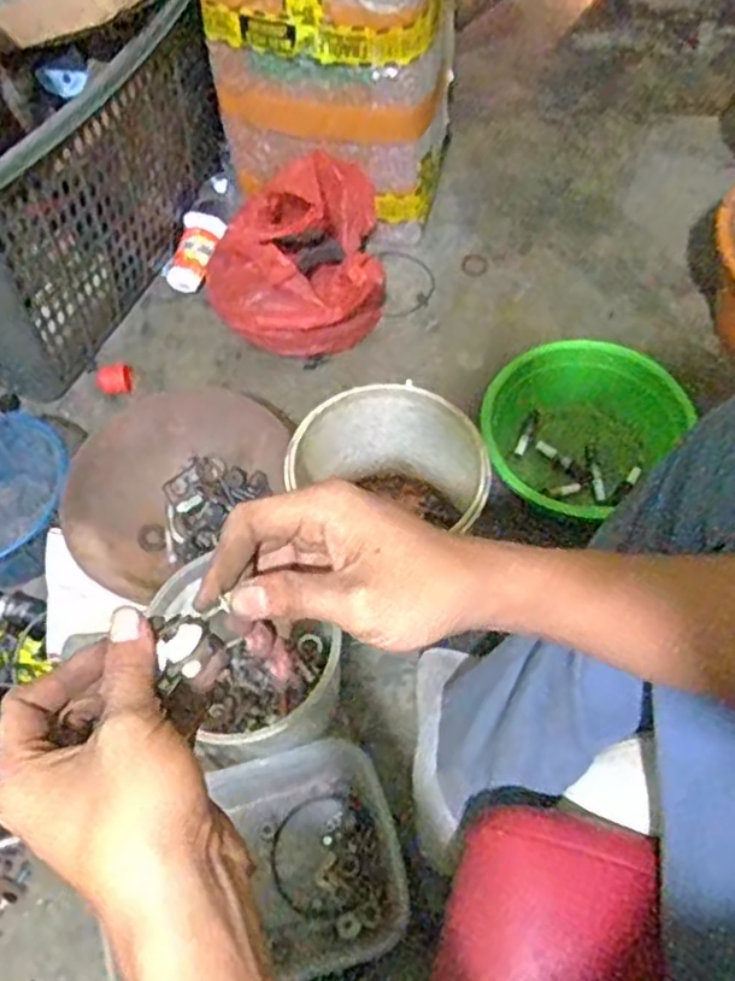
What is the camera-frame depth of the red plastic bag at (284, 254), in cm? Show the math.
Edges: (311, 152), (310, 358)
Real size across the view ≈ 26.0 cm
Size in the image = √((311 − 310)² + (358 − 152)²) = 206 px
Focal length ≈ 800 px
Depth = focal length × real size ÷ size in the image = 800 × 26.0 ÷ 206 = 101.0 cm
